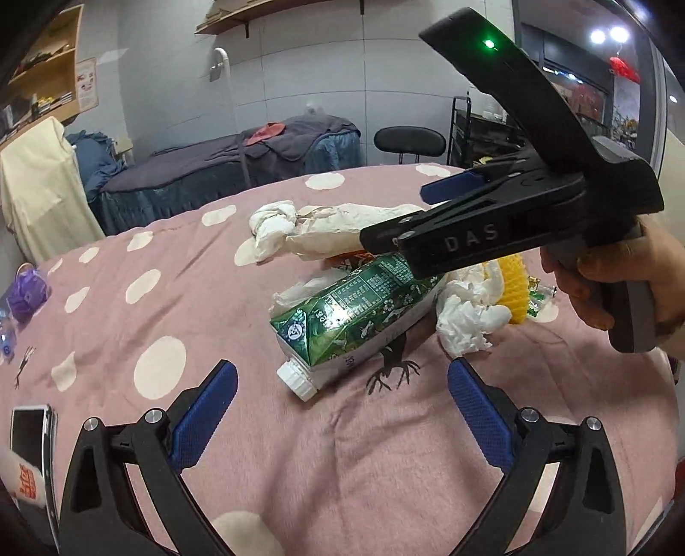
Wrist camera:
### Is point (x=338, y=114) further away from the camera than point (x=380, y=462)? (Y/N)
Y.

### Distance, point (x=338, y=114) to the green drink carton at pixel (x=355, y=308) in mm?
Roughly 1357 mm.

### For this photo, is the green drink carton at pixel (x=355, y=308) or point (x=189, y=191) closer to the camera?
Should be the green drink carton at pixel (x=355, y=308).

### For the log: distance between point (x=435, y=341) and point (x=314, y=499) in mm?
Somewhere around 134 mm.

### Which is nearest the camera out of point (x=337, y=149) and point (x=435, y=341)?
Pretty sure it's point (x=435, y=341).

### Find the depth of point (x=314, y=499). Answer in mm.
The camera is 111 mm from point (x=314, y=499).

